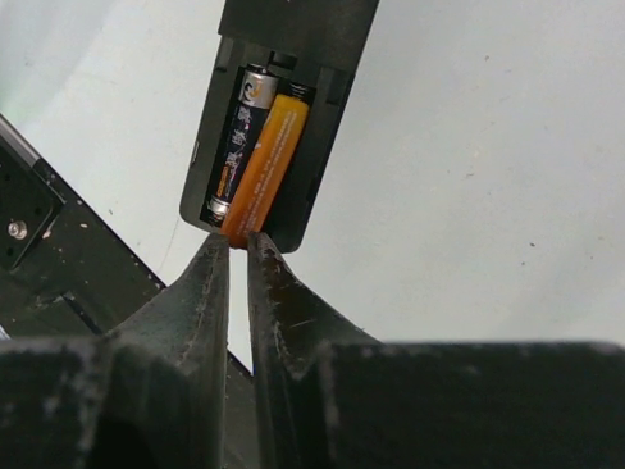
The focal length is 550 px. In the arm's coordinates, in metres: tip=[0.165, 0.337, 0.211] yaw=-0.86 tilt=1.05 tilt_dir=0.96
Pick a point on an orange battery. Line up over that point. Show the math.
Orange battery: pixel (274, 148)
Where the gripper would land: (369, 246)
Gap right in the image ≈ 0.011 m (measured in the arm's xy plane; from this camera angle, the point appears left of the landing spot)
Gap up in the image ≈ 0.025 m
Image right, in the arm's axes = (cos(yaw), sin(yaw)) = (cos(-0.86), sin(-0.86)) = (0.652, -0.758)
Image up, in the arm's axes = (-sin(yaw), cos(yaw)) = (0.758, 0.652)
Move = gap right × image right + gap up × image up = 0.011 × (0.652, -0.758) + 0.025 × (0.758, 0.652) = (0.026, 0.008) m
Goal = tip + move = (0.165, 0.337) + (0.026, 0.008) = (0.191, 0.345) m
Distance to move = √(0.026² + 0.008²) = 0.027 m
Already lined up (within 0.02 m)? 0.027 ≥ 0.02, so no
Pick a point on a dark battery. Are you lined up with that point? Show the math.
Dark battery: pixel (260, 82)
Where the gripper would land: (369, 246)
Gap right in the image ≈ 0.009 m (measured in the arm's xy plane; from this camera angle, the point appears left of the landing spot)
Gap up in the image ≈ 0.042 m
Image right, in the arm's axes = (cos(yaw), sin(yaw)) = (cos(-0.86), sin(-0.86)) = (0.652, -0.758)
Image up, in the arm's axes = (-sin(yaw), cos(yaw)) = (0.758, 0.652)
Move = gap right × image right + gap up × image up = 0.009 × (0.652, -0.758) + 0.042 × (0.758, 0.652) = (0.038, 0.021) m
Goal = tip + move = (0.165, 0.337) + (0.038, 0.021) = (0.203, 0.358) m
Distance to move = √(0.038² + 0.021²) = 0.043 m
Lined up (within 0.02 m)? 0.043 ≥ 0.02, so no
